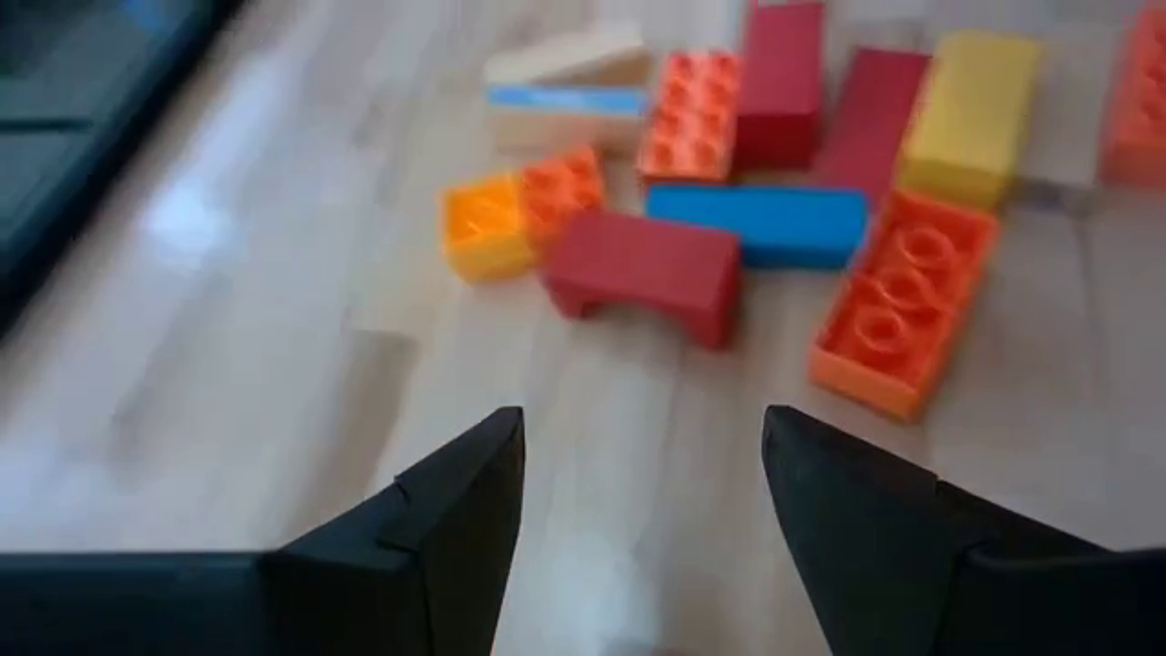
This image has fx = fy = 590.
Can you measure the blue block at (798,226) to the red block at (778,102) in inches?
1.8 in
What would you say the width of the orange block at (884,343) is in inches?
1.3 in
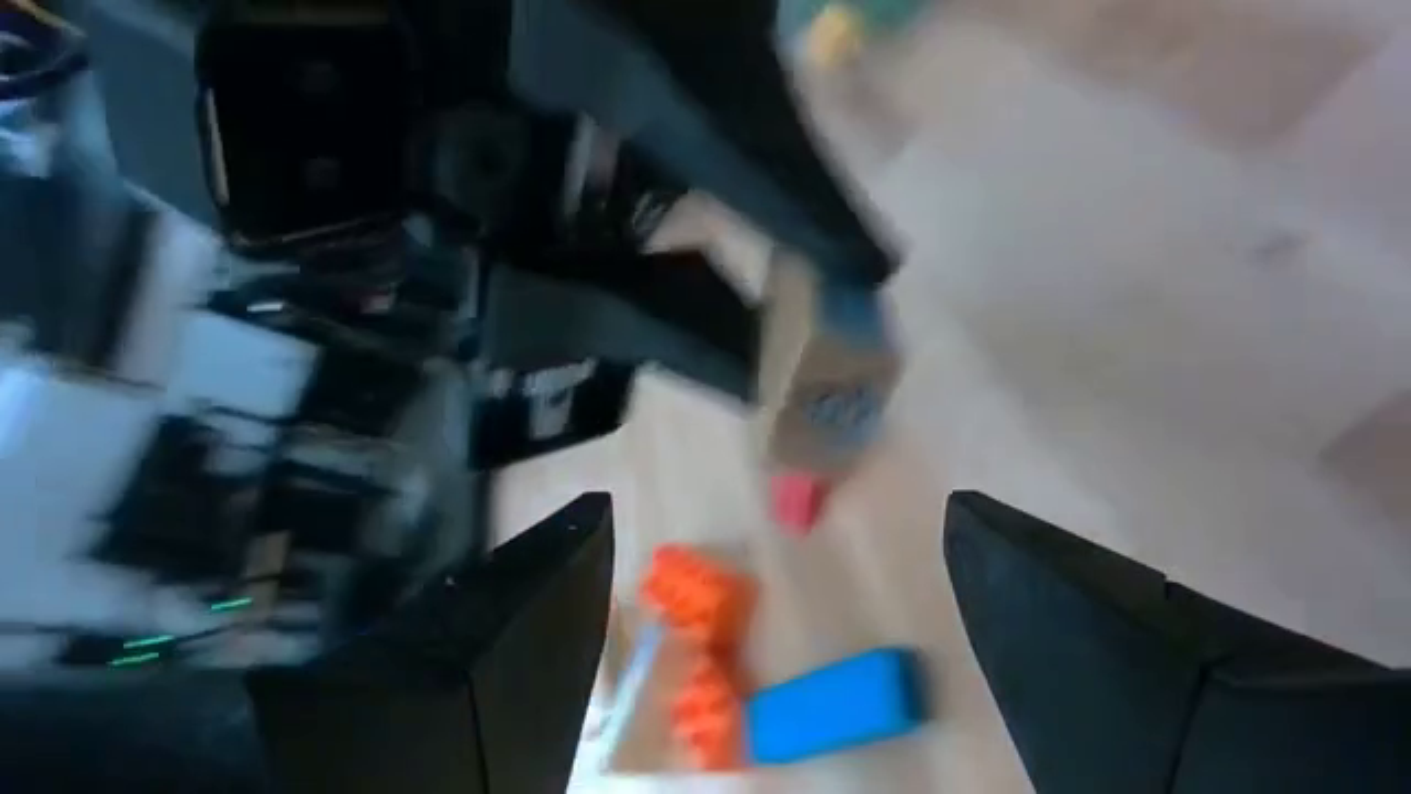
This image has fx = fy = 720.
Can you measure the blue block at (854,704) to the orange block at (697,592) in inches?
4.1 in
